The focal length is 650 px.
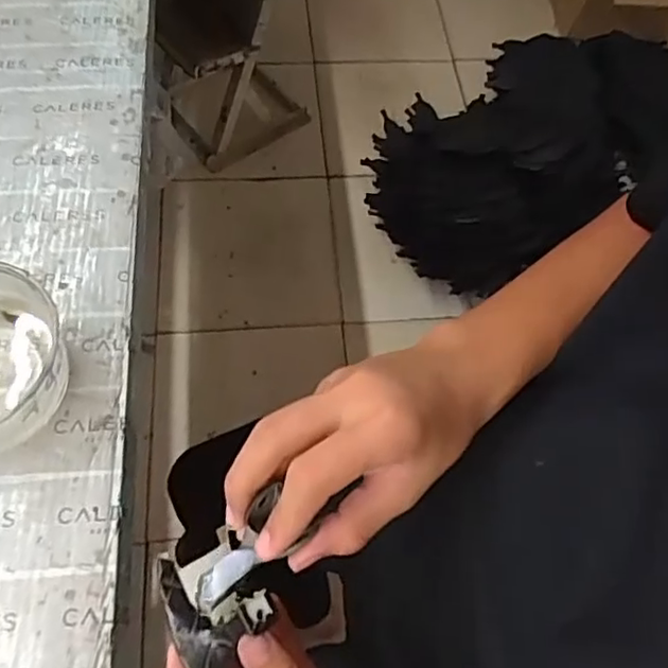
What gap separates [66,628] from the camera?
39.9 cm

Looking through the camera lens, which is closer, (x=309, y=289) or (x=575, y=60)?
(x=309, y=289)

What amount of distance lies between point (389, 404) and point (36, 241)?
13.43 inches

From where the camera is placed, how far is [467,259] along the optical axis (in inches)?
52.96

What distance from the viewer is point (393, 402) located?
297 mm

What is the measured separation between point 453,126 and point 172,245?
73.2 cm

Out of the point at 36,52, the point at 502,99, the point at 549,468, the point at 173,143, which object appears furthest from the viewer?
the point at 502,99

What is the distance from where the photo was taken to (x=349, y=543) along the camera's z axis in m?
0.313

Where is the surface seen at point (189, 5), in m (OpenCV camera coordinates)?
(-0.329, -0.749, 1.373)

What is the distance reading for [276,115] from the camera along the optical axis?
1632mm

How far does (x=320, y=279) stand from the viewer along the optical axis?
57.87 inches

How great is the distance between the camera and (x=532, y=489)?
35.8 cm

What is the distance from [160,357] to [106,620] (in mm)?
998

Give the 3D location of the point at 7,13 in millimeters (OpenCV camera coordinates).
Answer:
(-321, -317, 592)

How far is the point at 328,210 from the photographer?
1.525m

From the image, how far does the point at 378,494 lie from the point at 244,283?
117.1cm

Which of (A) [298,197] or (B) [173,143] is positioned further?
(A) [298,197]

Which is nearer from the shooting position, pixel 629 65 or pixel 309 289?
pixel 309 289

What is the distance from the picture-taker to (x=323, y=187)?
1.557 m

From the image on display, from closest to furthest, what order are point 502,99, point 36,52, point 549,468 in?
1. point 549,468
2. point 36,52
3. point 502,99

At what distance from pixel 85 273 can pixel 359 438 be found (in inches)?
11.73

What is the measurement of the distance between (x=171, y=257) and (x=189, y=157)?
0.961ft

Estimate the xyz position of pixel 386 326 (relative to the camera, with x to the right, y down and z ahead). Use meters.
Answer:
(0.114, -0.029, 1.443)
